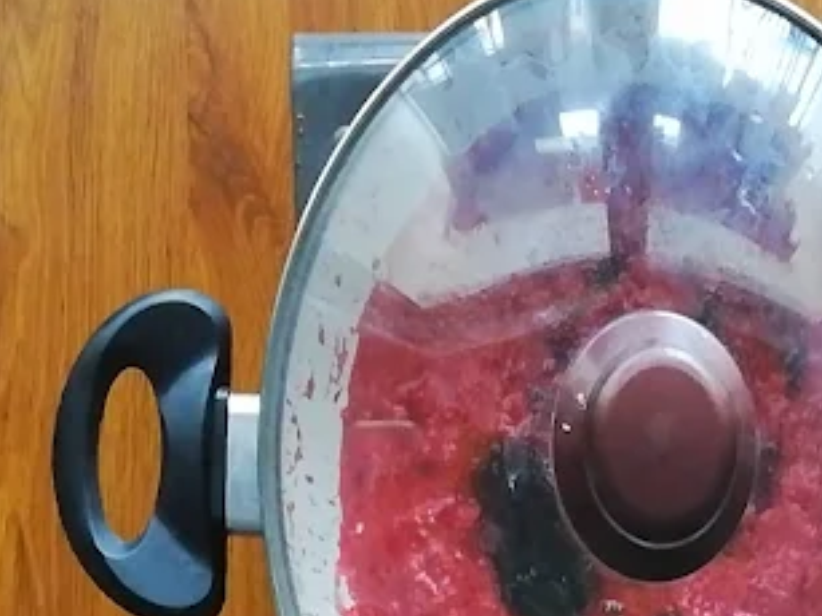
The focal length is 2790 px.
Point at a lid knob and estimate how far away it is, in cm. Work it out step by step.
Location: (654, 445)
Opposite edges: (651, 312), (654, 579)
Span in pixels = √((654 − 651)² + (579 − 312)²) = 267 px
Real span ≈ 8.0 cm
Distance = focal length × real span ÷ span in pixels = 2790 × 8.0 ÷ 267 = 83.6 cm
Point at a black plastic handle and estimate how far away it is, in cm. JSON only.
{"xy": [186, 459], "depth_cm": 84.0}
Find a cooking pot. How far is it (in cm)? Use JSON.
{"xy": [625, 456], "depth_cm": 82.2}
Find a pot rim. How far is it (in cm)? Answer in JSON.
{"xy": [282, 550], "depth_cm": 81.7}
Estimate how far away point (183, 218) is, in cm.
107.2
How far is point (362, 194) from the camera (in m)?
0.823
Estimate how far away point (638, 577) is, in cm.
84.5
